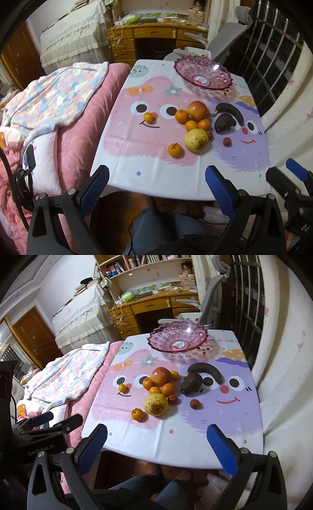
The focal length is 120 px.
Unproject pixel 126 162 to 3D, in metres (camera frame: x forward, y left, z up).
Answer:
(0.347, 0.087, -0.088)

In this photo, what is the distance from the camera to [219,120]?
355 mm

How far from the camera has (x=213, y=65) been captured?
49.2cm

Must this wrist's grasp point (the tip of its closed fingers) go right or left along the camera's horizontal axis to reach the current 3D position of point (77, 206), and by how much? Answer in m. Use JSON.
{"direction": "left", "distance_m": 0.054}

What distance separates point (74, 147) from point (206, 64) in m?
0.798

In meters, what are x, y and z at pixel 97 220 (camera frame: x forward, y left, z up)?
(0.775, 0.526, -0.780)

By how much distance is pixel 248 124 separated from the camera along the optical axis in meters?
0.390

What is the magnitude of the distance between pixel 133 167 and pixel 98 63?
1593 millimetres

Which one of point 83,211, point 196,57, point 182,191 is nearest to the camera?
point 83,211

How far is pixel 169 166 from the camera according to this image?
0.338 m

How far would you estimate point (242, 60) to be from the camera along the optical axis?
2.225 feet

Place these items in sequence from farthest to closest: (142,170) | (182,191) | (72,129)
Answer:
(72,129) → (142,170) → (182,191)

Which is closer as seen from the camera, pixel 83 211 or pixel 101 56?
pixel 83 211

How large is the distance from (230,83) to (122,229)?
125.6cm

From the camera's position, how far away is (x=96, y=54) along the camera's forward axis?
1.183m

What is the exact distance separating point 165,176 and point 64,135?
1.951ft

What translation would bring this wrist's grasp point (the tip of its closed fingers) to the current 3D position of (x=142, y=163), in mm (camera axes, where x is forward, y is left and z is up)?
(214, 40, -53)

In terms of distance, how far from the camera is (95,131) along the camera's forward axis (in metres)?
0.598

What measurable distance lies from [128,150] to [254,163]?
1.466 feet

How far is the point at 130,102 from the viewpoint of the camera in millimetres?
452

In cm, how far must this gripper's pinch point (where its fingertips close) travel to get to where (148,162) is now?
22.2

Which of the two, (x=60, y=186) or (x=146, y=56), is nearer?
(x=60, y=186)

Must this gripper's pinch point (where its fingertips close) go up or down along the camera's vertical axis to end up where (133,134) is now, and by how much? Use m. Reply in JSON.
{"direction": "up", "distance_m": 0.032}

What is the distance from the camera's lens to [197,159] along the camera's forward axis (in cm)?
34.2

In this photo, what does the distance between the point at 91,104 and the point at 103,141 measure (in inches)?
14.76

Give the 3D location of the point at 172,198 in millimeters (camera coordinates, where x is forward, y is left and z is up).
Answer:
(297, -45, -180)

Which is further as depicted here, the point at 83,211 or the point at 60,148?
the point at 60,148
